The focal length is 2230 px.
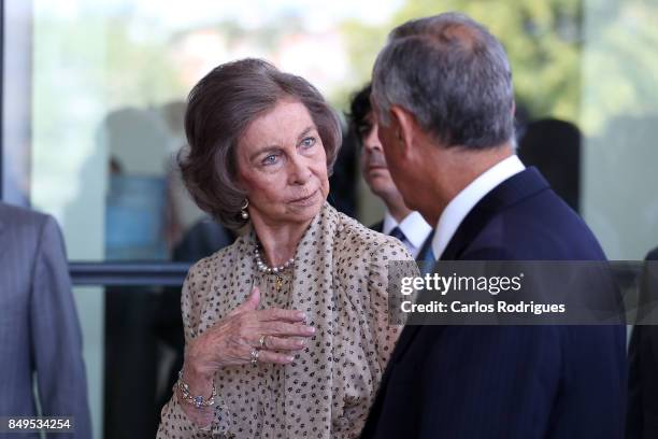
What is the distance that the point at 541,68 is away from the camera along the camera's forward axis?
10.7 metres

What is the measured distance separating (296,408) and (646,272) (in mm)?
1507

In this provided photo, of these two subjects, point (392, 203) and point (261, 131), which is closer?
point (261, 131)

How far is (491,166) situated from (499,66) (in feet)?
0.55

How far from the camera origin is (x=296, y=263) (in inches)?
195

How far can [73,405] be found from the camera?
258 inches

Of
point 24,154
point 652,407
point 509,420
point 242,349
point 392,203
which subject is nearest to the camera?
point 509,420

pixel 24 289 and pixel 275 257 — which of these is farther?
pixel 24 289

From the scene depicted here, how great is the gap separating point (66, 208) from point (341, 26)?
1609 millimetres

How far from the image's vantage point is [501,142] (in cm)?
369

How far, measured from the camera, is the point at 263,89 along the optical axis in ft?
16.6

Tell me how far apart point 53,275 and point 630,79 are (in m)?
4.91

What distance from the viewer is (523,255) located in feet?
11.5

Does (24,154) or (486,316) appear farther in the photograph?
(24,154)

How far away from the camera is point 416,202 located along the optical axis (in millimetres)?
3855

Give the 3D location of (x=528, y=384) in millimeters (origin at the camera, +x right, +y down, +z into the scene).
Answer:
(303, 250, 3383)

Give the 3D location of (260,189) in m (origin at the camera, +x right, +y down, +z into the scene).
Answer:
(-0.16, -0.07, 5.15)

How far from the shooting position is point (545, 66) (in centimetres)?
1072

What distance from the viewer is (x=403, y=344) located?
3680 millimetres

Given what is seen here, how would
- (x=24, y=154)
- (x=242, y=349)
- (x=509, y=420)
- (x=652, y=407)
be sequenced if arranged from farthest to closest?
(x=24, y=154), (x=652, y=407), (x=242, y=349), (x=509, y=420)

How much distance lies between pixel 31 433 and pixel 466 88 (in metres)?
3.06

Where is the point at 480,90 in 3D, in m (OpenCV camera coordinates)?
(0.24, -0.21, 3.62)

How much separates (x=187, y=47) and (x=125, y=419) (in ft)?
5.96
